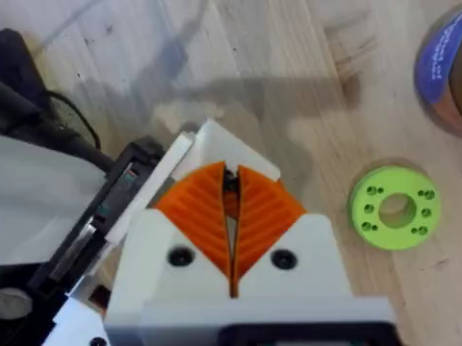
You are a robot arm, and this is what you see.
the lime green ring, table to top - 21mm.
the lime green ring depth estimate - 360mm.
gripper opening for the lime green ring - 90mm.
